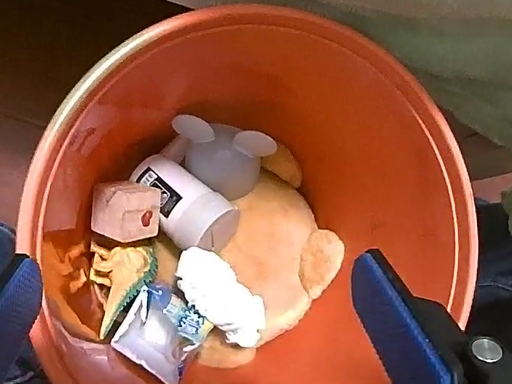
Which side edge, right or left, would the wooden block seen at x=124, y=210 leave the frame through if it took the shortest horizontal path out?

Left

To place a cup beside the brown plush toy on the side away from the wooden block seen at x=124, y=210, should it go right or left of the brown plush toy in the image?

Right

